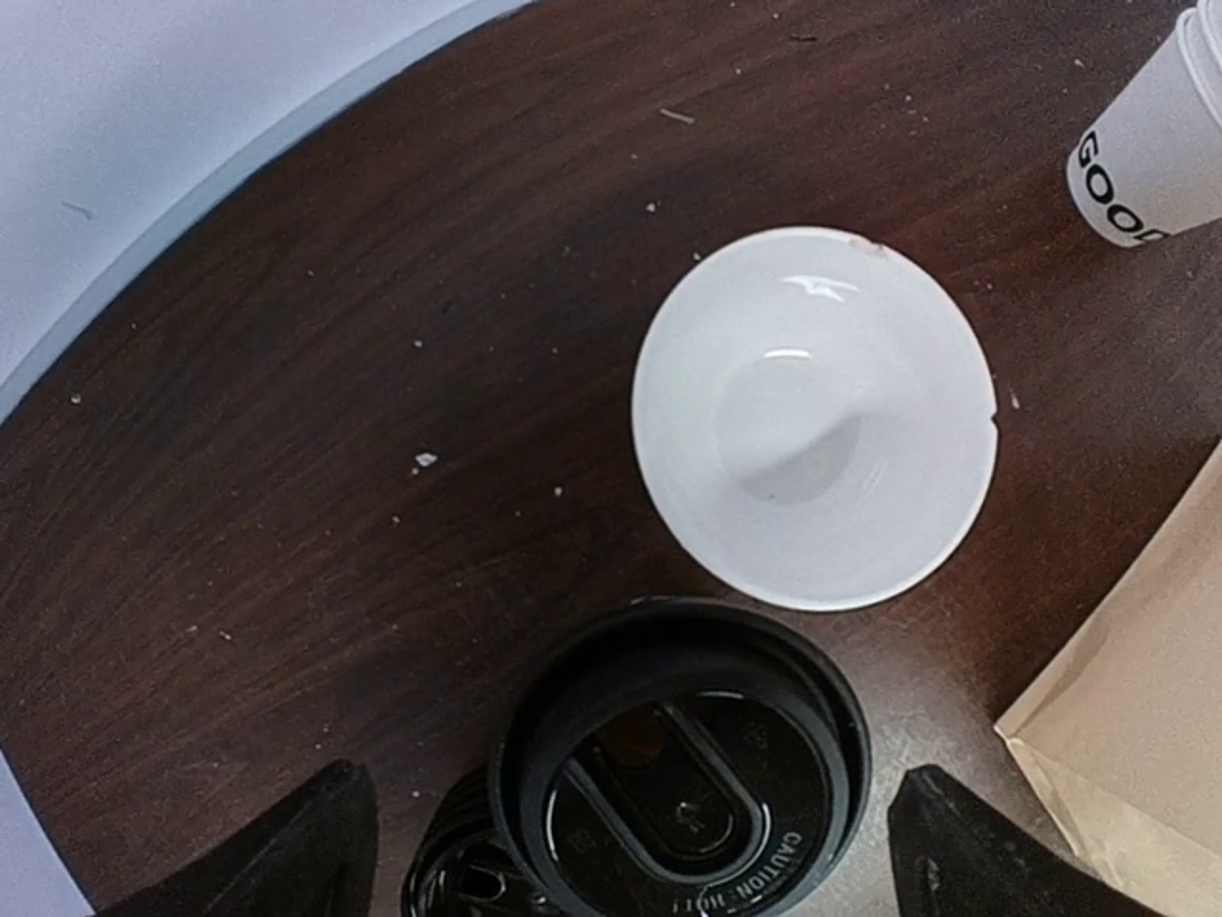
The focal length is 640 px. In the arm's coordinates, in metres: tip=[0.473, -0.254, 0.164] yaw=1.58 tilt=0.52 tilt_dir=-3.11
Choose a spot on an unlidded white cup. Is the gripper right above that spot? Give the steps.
Unlidded white cup: at (1142, 170)
Spot straight below the gripper: (636, 753)
Error right in the picture ≈ 0.218 m
Error up in the picture ≈ 0.195 m
Picture right, in the arm's axes = (cos(yaw), sin(yaw)) = (cos(1.58), sin(1.58)) = (-0.009, 1.000)
Picture up, in the arm's axes = (-sin(yaw), cos(yaw)) = (-1.000, -0.009)
Move = error right × picture right + error up × picture up = 0.218 × (-0.009, 1.000) + 0.195 × (-1.000, -0.009) = (-0.197, 0.216) m
Target = tip + move = (0.473, -0.254) + (-0.197, 0.216) = (0.276, -0.038) m
Length of the move = √((-0.197)² + 0.216²) = 0.292 m
Lined up (within 0.02 m)? 0.292 ≥ 0.02, so no
